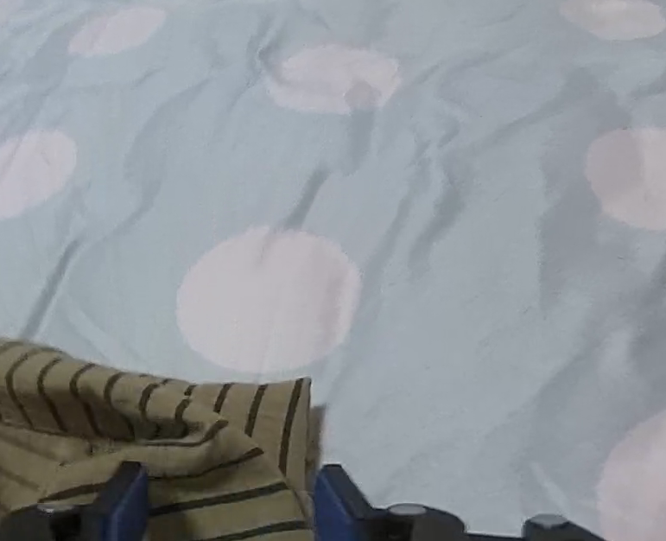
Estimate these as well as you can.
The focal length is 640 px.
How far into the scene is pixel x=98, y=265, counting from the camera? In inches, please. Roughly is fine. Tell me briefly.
Looking through the camera, pixel x=98, y=265 is about 11 inches away.
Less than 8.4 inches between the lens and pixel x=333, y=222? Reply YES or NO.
NO
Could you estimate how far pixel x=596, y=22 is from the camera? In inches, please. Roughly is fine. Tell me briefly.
The image puts pixel x=596, y=22 at a depth of 14 inches.
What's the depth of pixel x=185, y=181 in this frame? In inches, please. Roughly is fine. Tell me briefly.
The image puts pixel x=185, y=181 at a depth of 12 inches.
